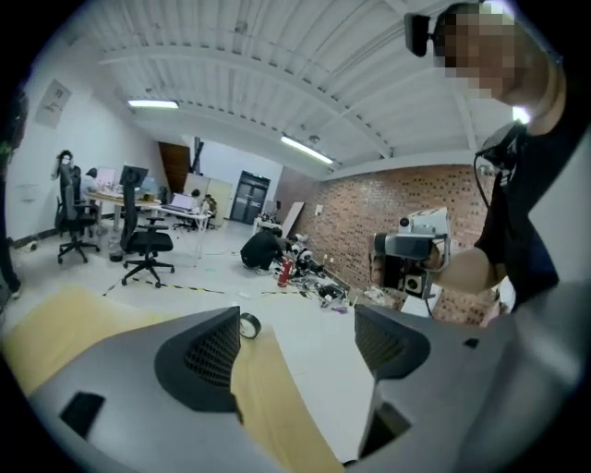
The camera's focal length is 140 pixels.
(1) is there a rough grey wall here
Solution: no
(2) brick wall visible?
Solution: yes
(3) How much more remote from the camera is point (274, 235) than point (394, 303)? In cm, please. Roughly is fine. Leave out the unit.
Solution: 84
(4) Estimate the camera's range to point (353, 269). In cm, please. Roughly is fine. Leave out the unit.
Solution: 259
